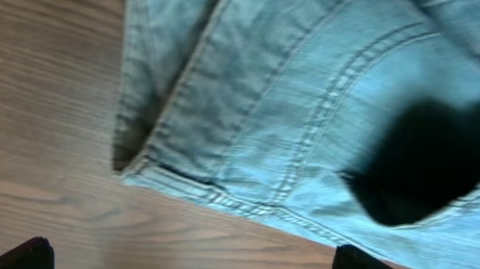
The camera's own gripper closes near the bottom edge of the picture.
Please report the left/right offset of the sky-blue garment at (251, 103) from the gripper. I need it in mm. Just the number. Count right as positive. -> 32
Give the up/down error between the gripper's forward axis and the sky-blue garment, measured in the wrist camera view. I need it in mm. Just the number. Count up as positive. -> 8
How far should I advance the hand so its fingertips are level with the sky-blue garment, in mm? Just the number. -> 107
